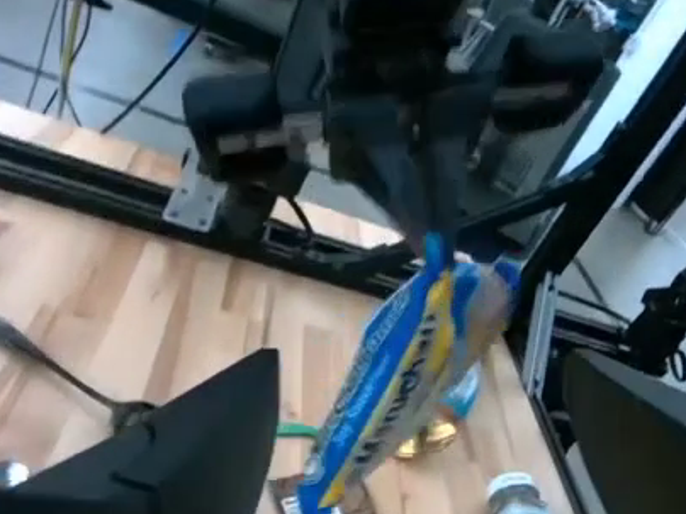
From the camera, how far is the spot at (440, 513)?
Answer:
About 44.9 cm from the camera.
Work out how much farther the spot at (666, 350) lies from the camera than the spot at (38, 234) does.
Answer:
Depth difference is 20.7 cm.
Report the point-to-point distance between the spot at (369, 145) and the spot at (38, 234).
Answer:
I get 43.7 cm.
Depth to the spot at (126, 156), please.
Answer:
Close to 70.3 cm.
